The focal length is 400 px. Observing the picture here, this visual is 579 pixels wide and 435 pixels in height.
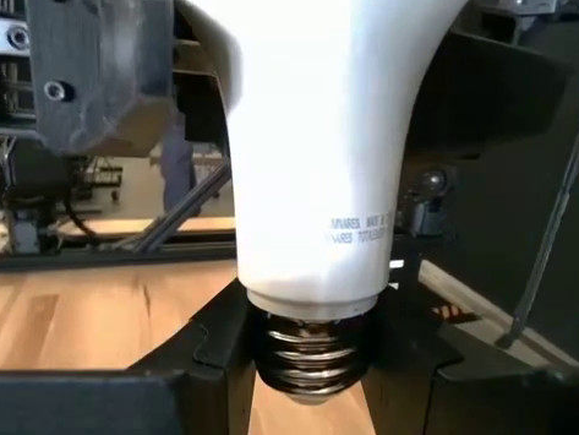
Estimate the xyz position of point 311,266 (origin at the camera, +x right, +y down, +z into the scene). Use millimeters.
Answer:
(4, 9, 72)

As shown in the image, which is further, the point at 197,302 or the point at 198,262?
the point at 198,262

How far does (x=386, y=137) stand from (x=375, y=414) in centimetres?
5.8

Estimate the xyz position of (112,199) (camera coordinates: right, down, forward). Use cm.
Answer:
(-128.5, -13.3, 281.3)

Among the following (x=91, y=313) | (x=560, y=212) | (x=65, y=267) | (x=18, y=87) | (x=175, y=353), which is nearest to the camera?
(x=175, y=353)

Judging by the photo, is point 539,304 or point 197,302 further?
point 539,304

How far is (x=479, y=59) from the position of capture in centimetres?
8.9

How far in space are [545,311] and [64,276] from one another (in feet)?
6.161

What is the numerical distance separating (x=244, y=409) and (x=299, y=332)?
1.7 centimetres

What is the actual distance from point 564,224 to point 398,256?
4.423ft

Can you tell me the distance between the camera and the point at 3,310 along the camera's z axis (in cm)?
39.8

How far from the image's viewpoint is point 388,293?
0.089 meters

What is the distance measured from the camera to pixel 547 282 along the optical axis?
1707 mm

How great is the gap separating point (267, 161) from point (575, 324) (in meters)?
1.954

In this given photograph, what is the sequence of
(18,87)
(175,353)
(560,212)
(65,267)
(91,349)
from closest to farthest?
(175,353), (18,87), (91,349), (65,267), (560,212)

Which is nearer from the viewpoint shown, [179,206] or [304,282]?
[304,282]

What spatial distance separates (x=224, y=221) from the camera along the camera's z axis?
0.664 m

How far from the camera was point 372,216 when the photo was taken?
0.241ft

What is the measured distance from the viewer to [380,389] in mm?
81

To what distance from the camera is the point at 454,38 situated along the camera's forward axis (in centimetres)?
8.6

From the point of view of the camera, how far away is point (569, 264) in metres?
1.613

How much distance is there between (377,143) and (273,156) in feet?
0.060

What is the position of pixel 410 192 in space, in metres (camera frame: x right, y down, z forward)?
(0.204, -0.041, 0.679)
